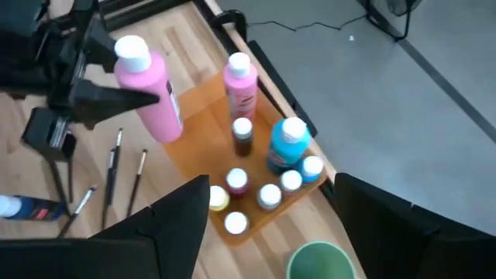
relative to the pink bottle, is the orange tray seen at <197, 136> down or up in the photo Down.
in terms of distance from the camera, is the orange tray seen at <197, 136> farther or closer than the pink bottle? Farther.
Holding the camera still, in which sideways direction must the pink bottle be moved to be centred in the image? Right.
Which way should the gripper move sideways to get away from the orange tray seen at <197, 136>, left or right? Right.
